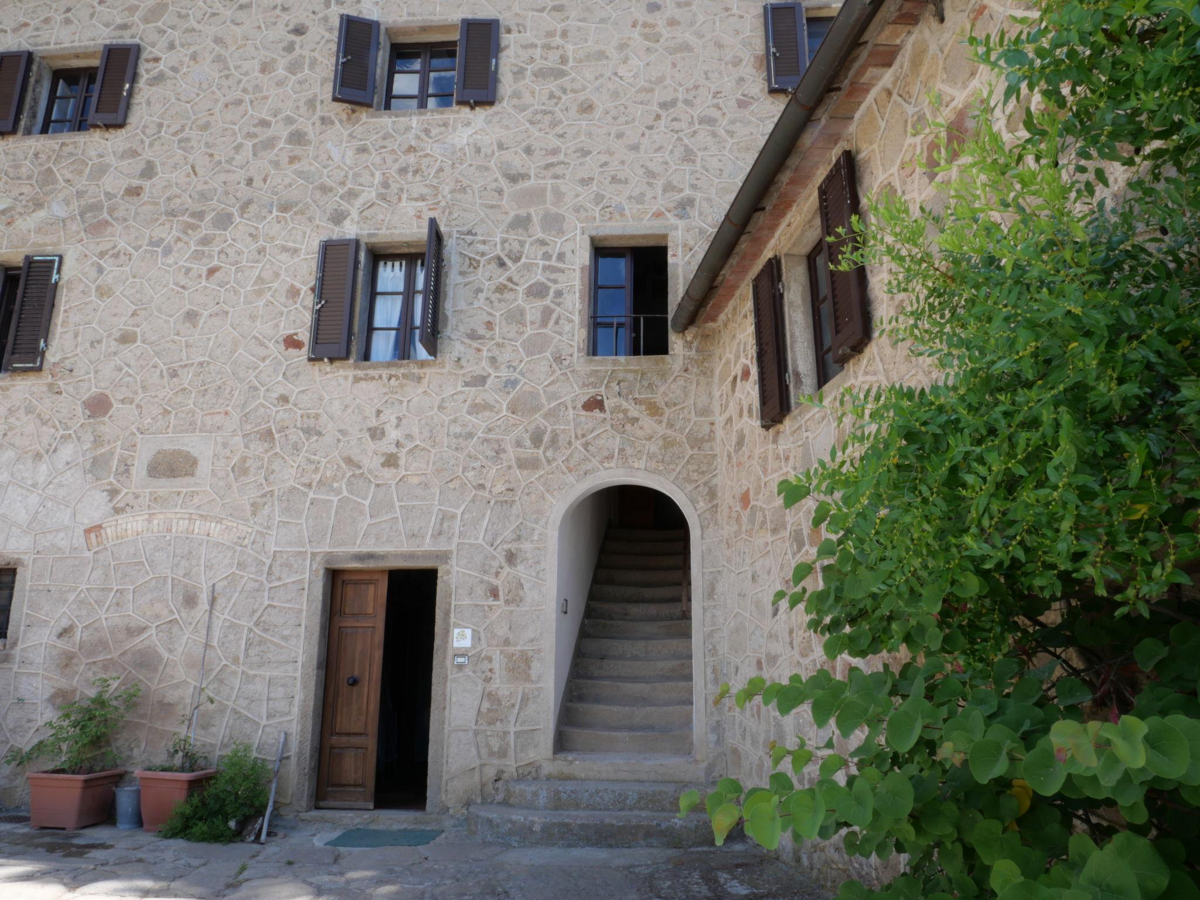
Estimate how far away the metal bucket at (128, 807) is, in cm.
578.1
